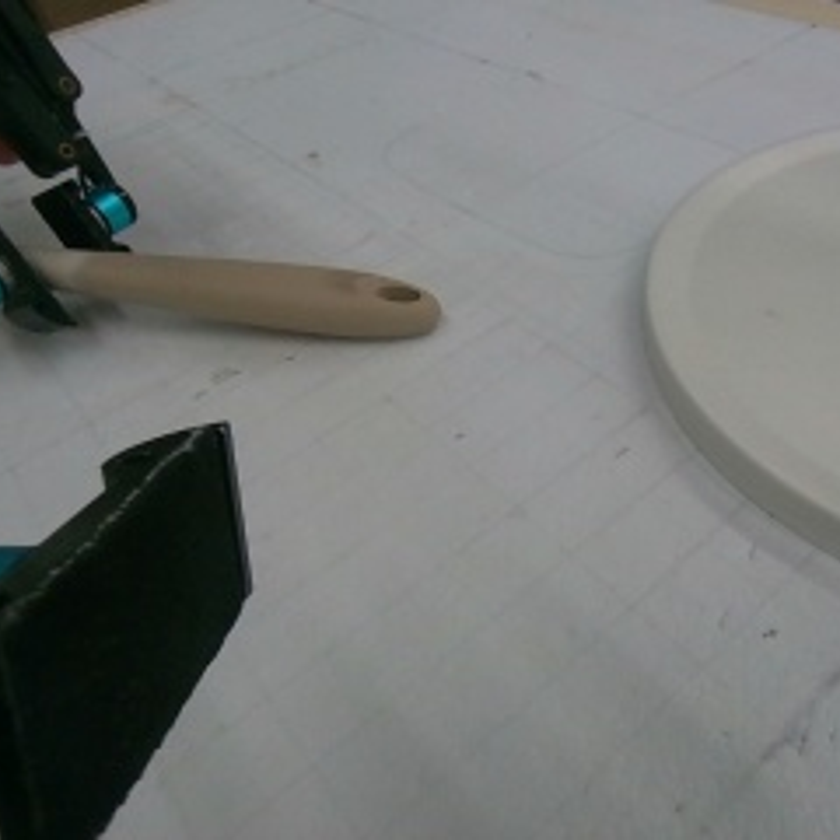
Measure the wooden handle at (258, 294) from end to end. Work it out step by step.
Real span ≈ 13.1 cm
Edges: (45, 276), (439, 311)
Span in pixels = √((439 - 45)² + (311 - 276)²) = 396 px
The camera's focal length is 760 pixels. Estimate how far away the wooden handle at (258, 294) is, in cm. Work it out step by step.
Depth = focal length · real span / span in pixels = 760 · 13.1 / 396 = 25.1 cm
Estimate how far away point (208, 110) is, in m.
0.391
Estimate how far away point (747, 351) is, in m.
0.201
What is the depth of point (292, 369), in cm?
23.5
